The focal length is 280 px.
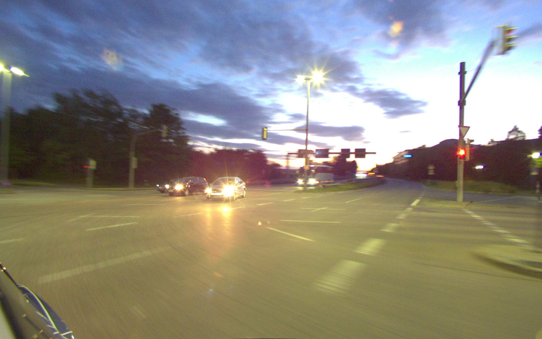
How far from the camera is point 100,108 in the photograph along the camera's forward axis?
42.4 metres

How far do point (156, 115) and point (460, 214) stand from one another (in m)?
39.8

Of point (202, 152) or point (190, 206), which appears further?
point (202, 152)

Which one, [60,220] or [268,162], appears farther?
[268,162]

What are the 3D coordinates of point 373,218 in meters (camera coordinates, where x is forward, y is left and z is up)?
(10.30, -3.89, -1.78)

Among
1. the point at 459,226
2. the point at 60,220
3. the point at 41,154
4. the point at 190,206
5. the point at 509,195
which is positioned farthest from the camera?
the point at 41,154

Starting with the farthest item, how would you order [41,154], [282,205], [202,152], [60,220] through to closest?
[202,152], [41,154], [282,205], [60,220]

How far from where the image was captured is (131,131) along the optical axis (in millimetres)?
44575

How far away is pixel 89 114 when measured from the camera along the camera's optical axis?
134 ft

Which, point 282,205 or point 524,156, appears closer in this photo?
point 282,205

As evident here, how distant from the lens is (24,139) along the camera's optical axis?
4104 cm

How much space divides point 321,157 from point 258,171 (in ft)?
53.9

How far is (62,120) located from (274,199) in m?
36.2

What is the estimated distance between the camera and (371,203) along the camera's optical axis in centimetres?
1677

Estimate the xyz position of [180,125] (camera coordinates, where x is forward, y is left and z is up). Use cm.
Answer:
(4500, 1376, 662)

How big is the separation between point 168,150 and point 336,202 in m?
35.3

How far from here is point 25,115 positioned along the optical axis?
45.5 metres

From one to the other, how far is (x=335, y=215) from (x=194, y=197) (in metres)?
12.3

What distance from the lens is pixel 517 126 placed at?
48652 mm

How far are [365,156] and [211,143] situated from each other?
34680mm

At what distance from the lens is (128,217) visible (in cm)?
1036

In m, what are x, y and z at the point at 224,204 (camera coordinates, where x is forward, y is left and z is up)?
(15.94, 2.41, -1.95)

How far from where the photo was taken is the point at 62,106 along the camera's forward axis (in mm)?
42044
